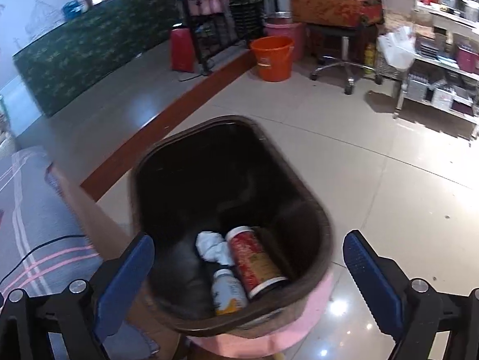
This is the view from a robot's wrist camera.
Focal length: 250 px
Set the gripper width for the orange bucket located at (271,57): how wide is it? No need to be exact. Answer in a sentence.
Side to side, the width of the orange bucket located at (271,57) is about 25 cm.
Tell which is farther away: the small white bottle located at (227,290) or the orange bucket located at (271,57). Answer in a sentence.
Comparing how far the small white bottle located at (227,290) and the orange bucket located at (271,57) are from the camera, the farther is the orange bucket.
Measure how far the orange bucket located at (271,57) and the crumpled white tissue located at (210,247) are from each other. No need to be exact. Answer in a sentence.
distance from the orange bucket located at (271,57) to the crumpled white tissue located at (210,247) is roughly 133 cm
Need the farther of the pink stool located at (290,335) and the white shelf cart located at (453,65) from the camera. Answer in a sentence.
As for the pink stool located at (290,335) and the white shelf cart located at (453,65), the farther away is the white shelf cart.
